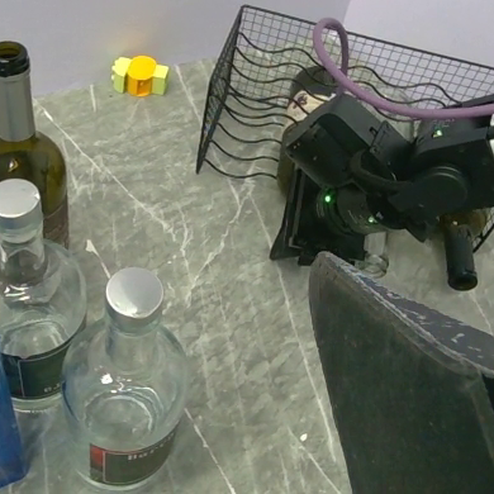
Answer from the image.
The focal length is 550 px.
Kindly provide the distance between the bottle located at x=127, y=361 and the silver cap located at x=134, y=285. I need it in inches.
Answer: 2.4
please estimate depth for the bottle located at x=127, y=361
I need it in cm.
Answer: 34.2
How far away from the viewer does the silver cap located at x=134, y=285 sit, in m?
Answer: 0.310
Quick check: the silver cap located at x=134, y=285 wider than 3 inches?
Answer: nope
